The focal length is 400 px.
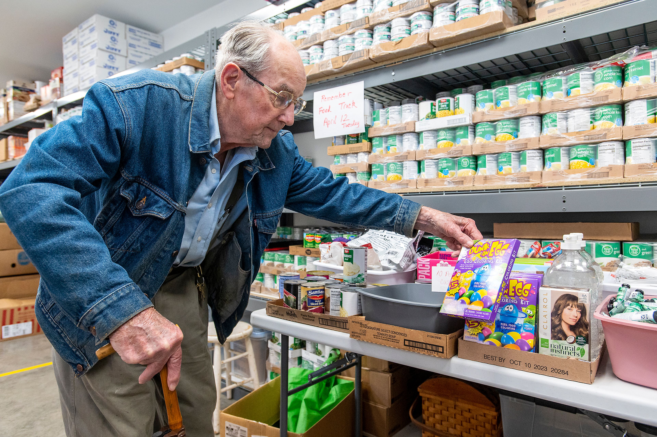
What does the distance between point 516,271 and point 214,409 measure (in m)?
1.09

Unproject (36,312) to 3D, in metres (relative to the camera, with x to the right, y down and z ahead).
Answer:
(-0.76, 0.24, 1.03)

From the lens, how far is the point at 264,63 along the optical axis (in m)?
1.02

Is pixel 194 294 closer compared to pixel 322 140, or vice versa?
pixel 194 294

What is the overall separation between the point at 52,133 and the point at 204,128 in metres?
0.34

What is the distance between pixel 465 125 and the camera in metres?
1.63

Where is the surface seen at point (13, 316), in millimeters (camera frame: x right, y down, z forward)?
(-3042, 946, 3852)

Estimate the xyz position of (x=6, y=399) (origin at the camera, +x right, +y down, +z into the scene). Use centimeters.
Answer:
(-209, 118, 259)

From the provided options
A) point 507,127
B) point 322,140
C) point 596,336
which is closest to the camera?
point 596,336

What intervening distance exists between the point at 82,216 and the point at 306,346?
171 centimetres

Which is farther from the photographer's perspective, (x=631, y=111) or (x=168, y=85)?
(x=631, y=111)

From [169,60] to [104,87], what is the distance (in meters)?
2.42

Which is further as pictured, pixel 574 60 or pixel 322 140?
pixel 322 140

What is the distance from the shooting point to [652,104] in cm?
127

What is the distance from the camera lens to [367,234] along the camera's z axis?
171 centimetres

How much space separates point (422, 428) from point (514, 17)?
1.72 m

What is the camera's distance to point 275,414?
1.86 meters

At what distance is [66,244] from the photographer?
72cm

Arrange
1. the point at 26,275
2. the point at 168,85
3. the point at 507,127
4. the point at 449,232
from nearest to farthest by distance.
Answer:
1. the point at 168,85
2. the point at 449,232
3. the point at 507,127
4. the point at 26,275

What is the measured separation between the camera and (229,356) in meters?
2.34

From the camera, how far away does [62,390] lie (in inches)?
43.8

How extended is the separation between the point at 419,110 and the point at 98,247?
1.42 meters

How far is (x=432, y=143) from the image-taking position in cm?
173
